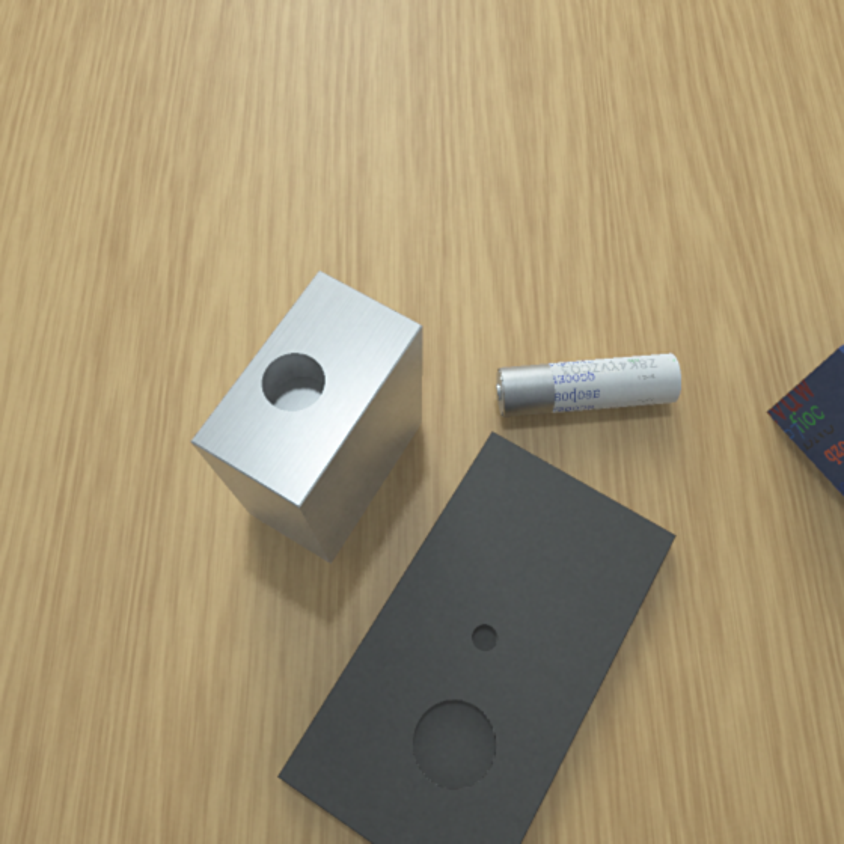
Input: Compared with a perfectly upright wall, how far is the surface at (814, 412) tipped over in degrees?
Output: 0
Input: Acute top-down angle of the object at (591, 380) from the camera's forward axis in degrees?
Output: 84
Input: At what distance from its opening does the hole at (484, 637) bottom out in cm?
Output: 0.5
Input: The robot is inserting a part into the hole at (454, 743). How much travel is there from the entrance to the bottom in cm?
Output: 0.4
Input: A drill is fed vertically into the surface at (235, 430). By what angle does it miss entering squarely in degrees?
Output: 0
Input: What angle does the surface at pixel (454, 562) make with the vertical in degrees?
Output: 90
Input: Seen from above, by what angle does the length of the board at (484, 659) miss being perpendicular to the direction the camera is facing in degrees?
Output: 58
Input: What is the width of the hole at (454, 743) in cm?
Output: 2.6
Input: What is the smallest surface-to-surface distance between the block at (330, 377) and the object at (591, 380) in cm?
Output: 2.8
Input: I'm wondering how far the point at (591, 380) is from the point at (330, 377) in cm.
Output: 10.8
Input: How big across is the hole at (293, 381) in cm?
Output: 1.8
